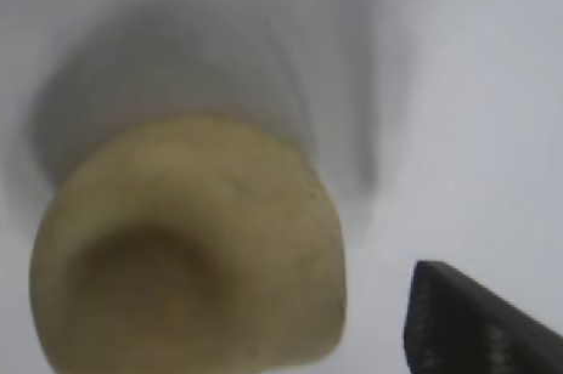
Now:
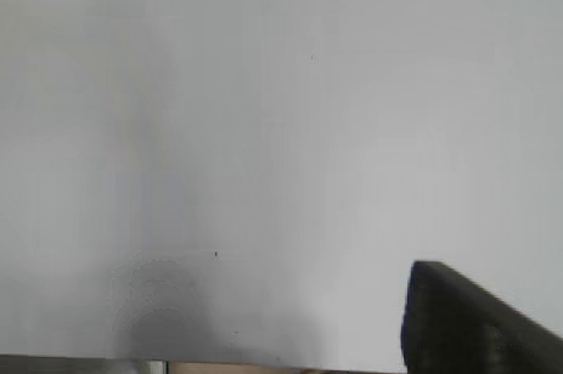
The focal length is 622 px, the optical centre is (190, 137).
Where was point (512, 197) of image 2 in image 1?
out of view
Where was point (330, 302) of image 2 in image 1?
out of view
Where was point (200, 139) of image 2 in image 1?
out of view
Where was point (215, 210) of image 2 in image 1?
out of view
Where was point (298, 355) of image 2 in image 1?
out of view
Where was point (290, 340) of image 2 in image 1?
out of view
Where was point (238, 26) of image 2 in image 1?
out of view
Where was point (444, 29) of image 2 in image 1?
out of view
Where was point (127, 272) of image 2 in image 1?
out of view
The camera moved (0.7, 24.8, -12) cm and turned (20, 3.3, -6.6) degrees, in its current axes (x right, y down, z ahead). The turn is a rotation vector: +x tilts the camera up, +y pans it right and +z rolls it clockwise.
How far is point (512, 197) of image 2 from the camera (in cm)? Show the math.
In image 1: out of view, so can't triangulate
Depth ≈ 29.6 cm
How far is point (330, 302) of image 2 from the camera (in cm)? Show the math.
In image 1: out of view, so can't triangulate
Depth ≈ 30.6 cm
